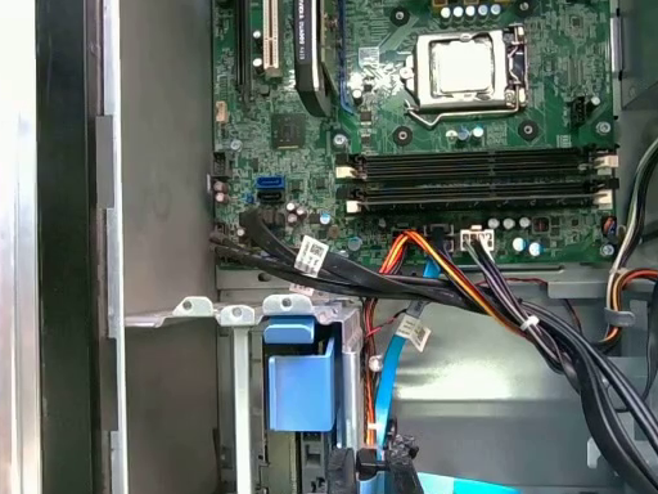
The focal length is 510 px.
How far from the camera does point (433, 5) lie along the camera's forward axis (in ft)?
1.036

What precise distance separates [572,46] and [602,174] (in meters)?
0.080

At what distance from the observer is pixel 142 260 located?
227mm

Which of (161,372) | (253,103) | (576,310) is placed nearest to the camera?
(161,372)

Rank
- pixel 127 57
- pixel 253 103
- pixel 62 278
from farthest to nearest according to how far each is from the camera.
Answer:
1. pixel 253 103
2. pixel 127 57
3. pixel 62 278

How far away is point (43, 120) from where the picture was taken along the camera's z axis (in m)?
0.173

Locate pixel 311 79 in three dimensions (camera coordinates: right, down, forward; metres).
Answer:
(-0.008, -0.083, 0.256)

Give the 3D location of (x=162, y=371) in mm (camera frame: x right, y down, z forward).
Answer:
(-82, 62, 251)

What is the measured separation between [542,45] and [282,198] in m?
0.183

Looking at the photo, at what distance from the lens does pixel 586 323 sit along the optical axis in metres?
0.302

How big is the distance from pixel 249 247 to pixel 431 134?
0.432 feet

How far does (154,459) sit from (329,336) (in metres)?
0.115

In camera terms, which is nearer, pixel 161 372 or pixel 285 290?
pixel 161 372

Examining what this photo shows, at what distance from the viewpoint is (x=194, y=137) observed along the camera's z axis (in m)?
0.298

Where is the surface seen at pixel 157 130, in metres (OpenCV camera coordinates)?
(-0.083, -0.056, 0.250)

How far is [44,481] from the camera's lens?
0.546ft

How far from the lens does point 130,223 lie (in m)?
0.217

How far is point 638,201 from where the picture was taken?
292 mm

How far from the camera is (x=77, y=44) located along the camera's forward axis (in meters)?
0.173

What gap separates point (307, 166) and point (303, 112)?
0.112ft

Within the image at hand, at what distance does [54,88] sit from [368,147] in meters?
0.184

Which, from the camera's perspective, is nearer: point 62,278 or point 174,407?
point 62,278

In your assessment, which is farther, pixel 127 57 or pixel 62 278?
pixel 127 57
